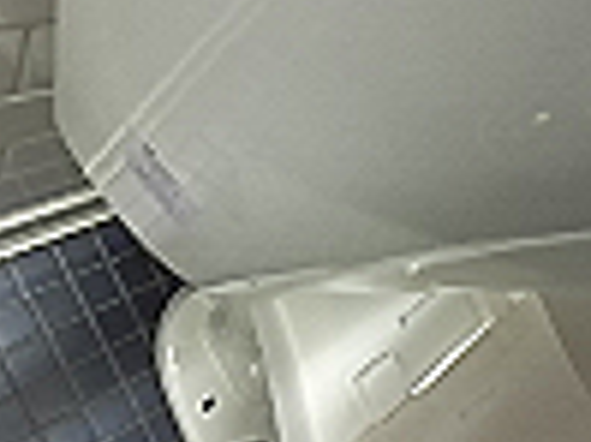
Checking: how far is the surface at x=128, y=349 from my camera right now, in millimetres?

711 millimetres

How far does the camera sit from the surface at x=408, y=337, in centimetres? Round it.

41 centimetres

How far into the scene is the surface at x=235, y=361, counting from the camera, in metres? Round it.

0.72 metres

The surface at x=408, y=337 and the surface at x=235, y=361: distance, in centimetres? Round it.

36 centimetres

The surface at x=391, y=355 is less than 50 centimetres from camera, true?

Yes

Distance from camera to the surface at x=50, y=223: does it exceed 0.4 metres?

Yes

